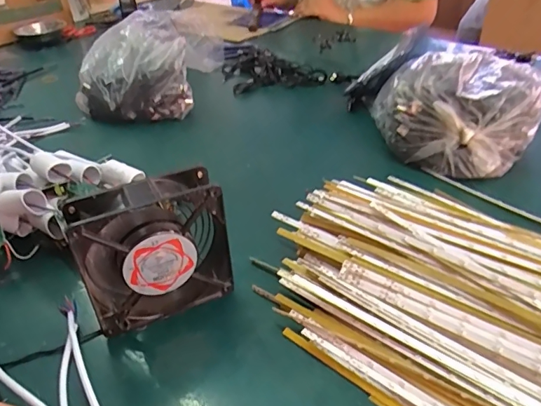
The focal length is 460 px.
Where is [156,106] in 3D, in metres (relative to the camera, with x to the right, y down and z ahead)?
(-0.183, -0.155, 0.732)

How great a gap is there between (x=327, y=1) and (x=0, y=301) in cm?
112.0

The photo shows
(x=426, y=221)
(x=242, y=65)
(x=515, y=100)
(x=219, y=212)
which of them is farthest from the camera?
(x=242, y=65)

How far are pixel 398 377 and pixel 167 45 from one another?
2.002 ft

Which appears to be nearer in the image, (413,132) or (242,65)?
(413,132)

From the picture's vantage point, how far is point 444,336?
34.6cm

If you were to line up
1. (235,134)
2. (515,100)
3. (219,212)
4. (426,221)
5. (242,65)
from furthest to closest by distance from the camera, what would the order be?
(242,65) → (235,134) → (515,100) → (426,221) → (219,212)

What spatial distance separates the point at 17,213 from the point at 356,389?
37.1 cm

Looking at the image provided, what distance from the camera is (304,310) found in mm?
387

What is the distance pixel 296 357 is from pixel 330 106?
50.5 cm

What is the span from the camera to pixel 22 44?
117.2 centimetres

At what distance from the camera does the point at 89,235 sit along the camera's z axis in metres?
0.33

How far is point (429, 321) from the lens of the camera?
35.4cm

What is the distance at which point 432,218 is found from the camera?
1.386 feet

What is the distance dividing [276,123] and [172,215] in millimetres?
415

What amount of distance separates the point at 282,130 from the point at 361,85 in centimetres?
14.1

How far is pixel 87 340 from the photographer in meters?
0.39

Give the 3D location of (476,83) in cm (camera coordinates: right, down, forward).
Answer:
(24.7, -14.4, 56.4)

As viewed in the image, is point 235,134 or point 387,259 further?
point 235,134

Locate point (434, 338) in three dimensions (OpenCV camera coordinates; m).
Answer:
(0.121, 0.100, 0.346)

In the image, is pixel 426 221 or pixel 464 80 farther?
pixel 464 80

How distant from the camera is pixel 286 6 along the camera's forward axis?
137.3 cm

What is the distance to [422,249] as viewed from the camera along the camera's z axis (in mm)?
389
